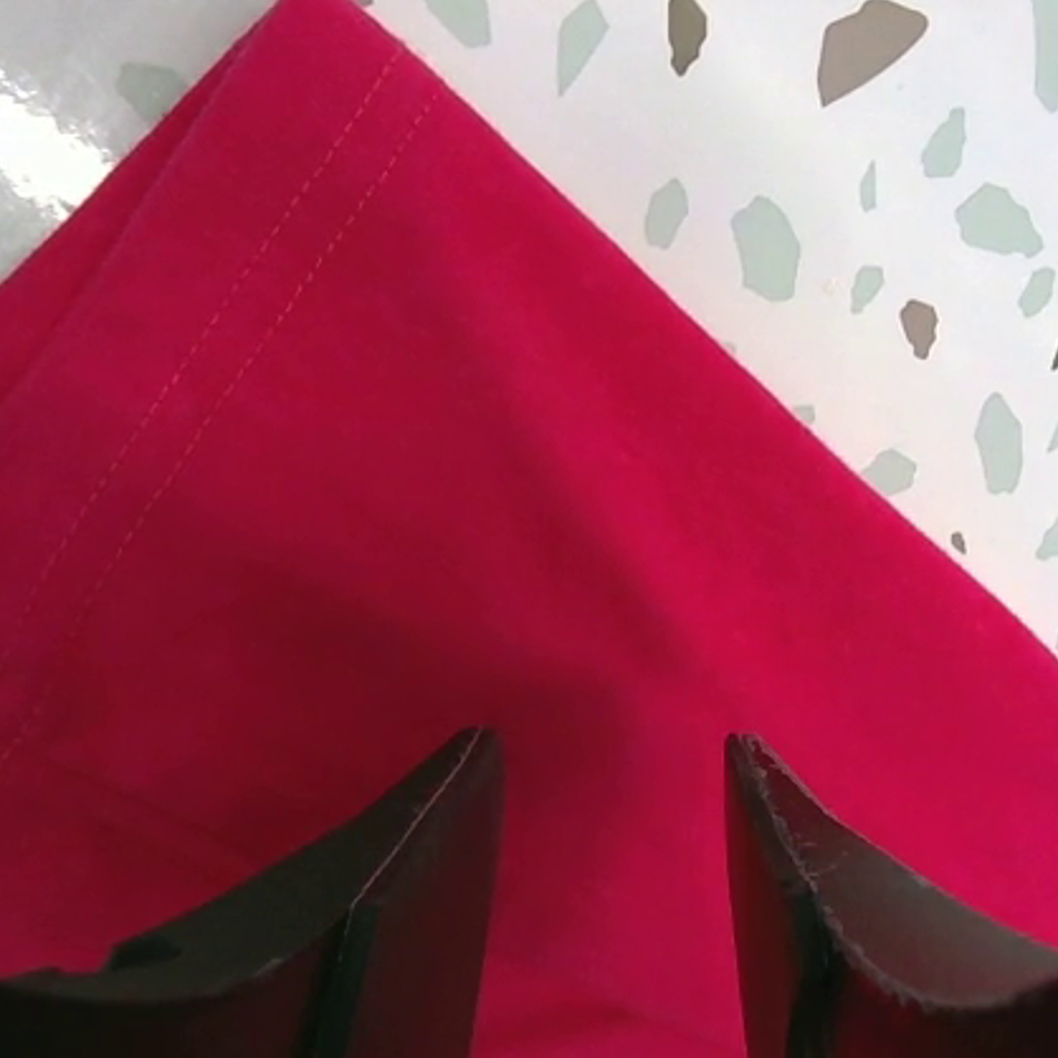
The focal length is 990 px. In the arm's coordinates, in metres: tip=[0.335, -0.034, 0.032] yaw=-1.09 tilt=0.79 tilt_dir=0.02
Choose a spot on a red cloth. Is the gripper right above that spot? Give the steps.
Red cloth: pixel (325, 461)
Where the gripper would land: (566, 719)
Gap right in the picture ≈ -0.037 m
Gap up in the picture ≈ 0.043 m
Picture right, in the arm's axes = (cos(yaw), sin(yaw)) = (cos(-1.09), sin(-1.09)) = (0.462, -0.887)
Picture up, in the arm's axes = (-sin(yaw), cos(yaw)) = (0.887, 0.462)
Move = gap right × picture right + gap up × picture up = -0.037 × (0.462, -0.887) + 0.043 × (0.887, 0.462) = (0.021, 0.053) m
New position = tip + move = (0.335, -0.034) + (0.021, 0.053) = (0.356, 0.019) m
Length of the move = √(0.021² + 0.053²) = 0.057 m
Lined up (within 0.02 m)? 0.057 ≥ 0.02, so no
